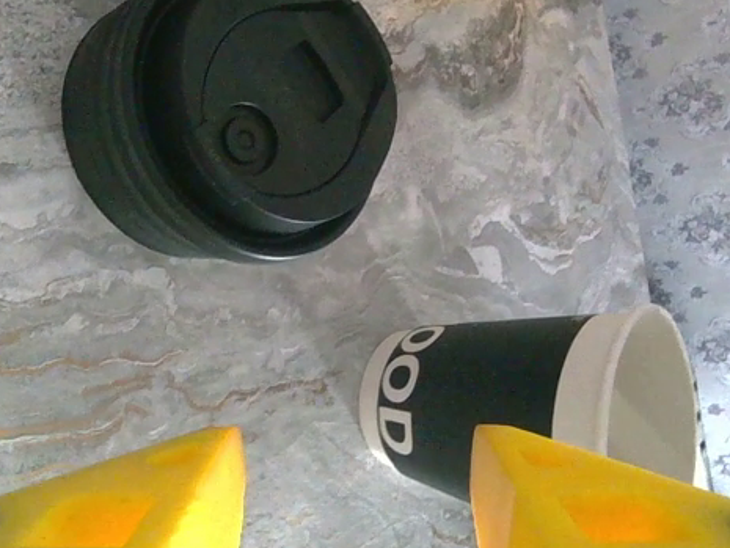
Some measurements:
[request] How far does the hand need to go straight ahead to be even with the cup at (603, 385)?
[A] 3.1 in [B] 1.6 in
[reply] A
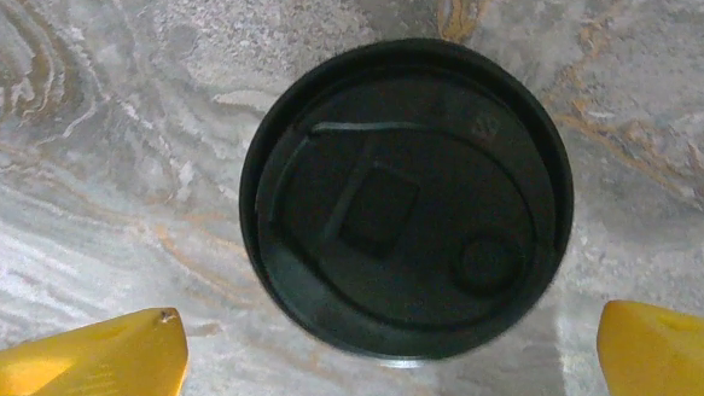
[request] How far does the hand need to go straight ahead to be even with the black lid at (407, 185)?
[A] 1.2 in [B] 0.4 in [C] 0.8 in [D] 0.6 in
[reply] A
